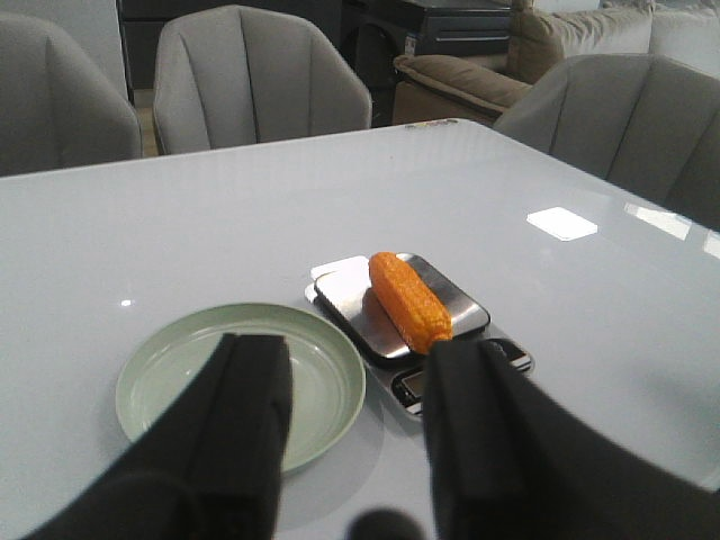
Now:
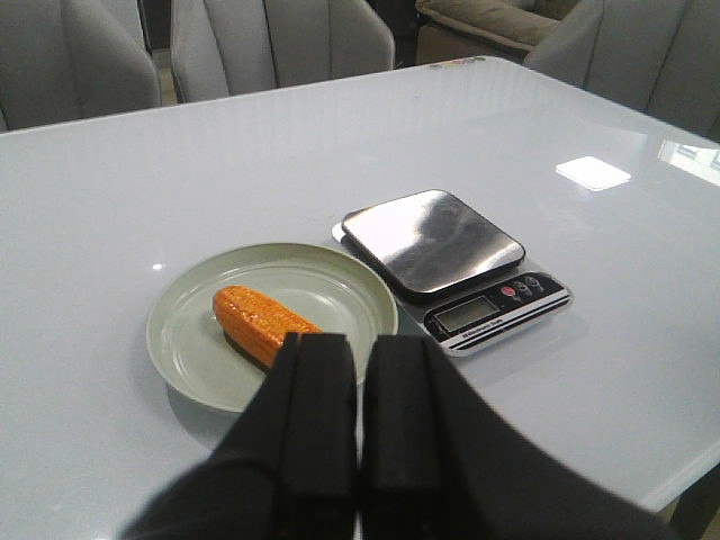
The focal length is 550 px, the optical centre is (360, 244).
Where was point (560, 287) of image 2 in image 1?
[522, 353]
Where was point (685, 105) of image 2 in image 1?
[645, 171]
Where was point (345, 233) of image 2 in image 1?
[317, 294]
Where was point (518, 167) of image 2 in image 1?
[485, 229]
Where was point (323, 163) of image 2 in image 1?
[299, 220]
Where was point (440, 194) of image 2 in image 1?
[410, 257]
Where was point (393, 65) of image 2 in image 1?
[370, 123]
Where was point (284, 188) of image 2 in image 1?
[259, 245]
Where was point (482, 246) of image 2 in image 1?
[448, 311]
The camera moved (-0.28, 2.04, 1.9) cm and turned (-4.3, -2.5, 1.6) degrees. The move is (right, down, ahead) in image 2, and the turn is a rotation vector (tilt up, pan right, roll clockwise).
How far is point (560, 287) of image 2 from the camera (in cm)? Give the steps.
Same point in image 1: (522, 353)
Lens distortion: small
Corrected for the turn = (522, 353) rotated by (4.3, 2.5, -1.6) degrees = (549, 307)
Disparity in y = 307 - 287 = 20 px
Pixels from centre = 307 - 244 = 63 px
Depth = (focal length * move down - pixels from centre * move ahead) / disparity = (550 * 2.04 - 63 * 1.9) / 20 = (1122 - 119.7) / 20 = 1002.3 / 20 = 50.1 cm
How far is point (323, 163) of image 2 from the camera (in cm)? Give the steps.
Same point in image 1: (299, 220)
Lens distortion: small
Corrected for the turn = (299, 220) rotated by (4.3, 2.5, -1.6) degrees = (322, 180)
Disparity in y = 180 - 163 = 17 px
Pixels from centre = 180 - 244 = -64 px
Depth = (focal length * move down - pixels from centre * move ahead) / disparity = (550 * 2.04 - (-64) * 1.9) / 17 = (1122 - (-121.6)) / 17 = 1243.6 / 17 = 73.2 cm
